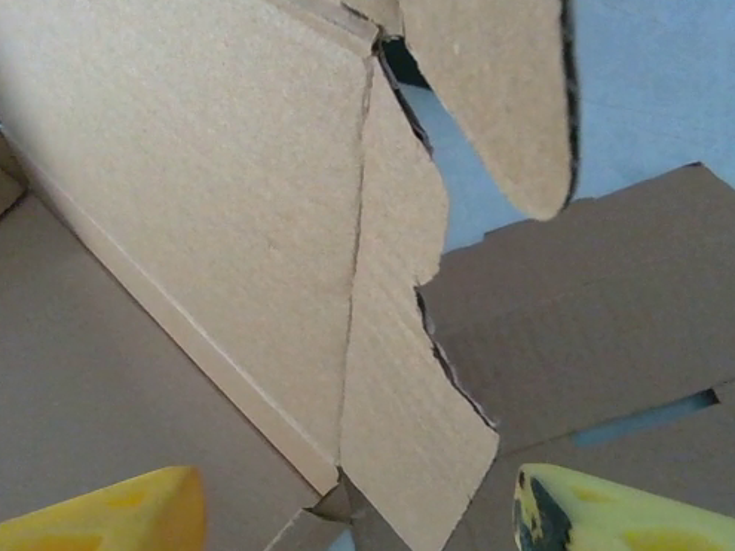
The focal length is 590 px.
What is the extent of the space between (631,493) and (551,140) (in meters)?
0.050

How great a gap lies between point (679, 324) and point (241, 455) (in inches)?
7.94

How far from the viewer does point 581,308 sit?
265 mm

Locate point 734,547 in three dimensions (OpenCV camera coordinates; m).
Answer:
(0.042, 0.031, 0.067)

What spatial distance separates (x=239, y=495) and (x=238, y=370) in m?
0.065

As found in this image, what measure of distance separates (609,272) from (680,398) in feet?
0.202

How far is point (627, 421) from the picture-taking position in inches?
9.53

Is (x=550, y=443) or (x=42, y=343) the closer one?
(x=550, y=443)

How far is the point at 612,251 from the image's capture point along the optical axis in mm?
273

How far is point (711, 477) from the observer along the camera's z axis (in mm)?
229

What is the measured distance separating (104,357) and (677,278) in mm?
280

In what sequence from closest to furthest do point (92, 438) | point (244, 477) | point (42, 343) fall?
point (244, 477) < point (92, 438) < point (42, 343)

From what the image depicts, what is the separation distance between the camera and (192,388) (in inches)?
11.09

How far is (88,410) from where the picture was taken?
287 mm

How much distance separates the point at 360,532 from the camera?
0.242 meters

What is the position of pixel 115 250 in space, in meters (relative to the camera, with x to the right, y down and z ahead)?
(-0.122, -0.012, 0.278)

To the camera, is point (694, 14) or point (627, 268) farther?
point (694, 14)

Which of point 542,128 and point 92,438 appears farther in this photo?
point 92,438

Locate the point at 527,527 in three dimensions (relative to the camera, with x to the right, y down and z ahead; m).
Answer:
(0.025, 0.040, 0.093)

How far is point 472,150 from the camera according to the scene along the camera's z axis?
1.018 feet

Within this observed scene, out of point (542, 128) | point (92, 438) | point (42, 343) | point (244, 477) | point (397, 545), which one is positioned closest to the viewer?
point (542, 128)

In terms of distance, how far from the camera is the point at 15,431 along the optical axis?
0.289 m

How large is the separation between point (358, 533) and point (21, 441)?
178 millimetres
